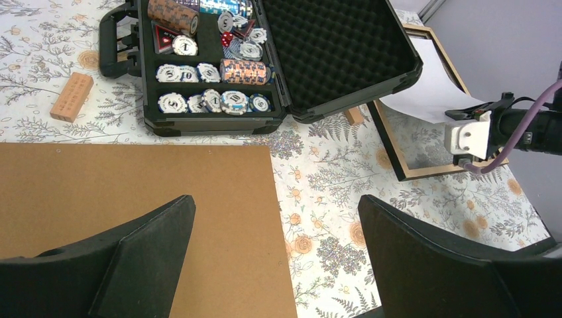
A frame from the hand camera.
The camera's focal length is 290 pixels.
The axial distance from the jaws to the brown backing board at (79, 188) is 12.0 cm.
From the fingertips, the distance to the black case at (342, 54) comes to 38.5 cm.
The gap from the gripper tips to the flowery cloth at (333, 167) is around 36.9 cm.
The lateral shift required before the jaws line up with the brown backing board at (79, 188) is 25.2 cm left.
